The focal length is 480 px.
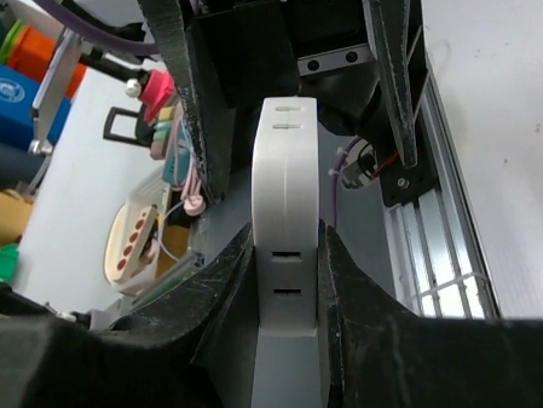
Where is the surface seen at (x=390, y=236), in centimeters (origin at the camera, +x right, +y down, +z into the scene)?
(13.1, 3.6, 51.9)

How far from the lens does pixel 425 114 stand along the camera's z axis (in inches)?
20.87

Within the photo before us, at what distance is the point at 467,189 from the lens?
45.6 cm

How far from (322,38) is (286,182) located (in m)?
0.14

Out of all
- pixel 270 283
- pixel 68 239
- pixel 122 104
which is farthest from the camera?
pixel 122 104

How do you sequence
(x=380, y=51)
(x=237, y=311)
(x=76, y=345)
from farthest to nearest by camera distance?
(x=380, y=51) > (x=237, y=311) > (x=76, y=345)

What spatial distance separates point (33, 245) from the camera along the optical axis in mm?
2184

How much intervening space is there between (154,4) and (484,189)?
35.9 cm

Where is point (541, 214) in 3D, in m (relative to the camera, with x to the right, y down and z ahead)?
(0.226, 0.009, 0.383)

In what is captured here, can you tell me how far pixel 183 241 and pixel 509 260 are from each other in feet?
2.40

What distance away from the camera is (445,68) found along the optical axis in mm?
543

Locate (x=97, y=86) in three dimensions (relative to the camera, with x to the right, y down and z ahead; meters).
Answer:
(-0.954, -0.647, 2.644)

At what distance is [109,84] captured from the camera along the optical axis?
8.234 feet

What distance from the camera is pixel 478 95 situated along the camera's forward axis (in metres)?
0.49

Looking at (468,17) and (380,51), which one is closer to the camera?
(380,51)

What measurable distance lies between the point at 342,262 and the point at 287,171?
0.03 m

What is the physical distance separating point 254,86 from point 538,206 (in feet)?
0.94

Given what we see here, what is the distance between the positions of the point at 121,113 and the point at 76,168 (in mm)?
408

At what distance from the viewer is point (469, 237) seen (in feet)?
1.43

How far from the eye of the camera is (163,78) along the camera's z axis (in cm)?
143.8

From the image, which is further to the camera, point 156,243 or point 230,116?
point 156,243

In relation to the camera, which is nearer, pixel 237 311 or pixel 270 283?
pixel 237 311

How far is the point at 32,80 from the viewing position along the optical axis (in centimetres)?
269.5
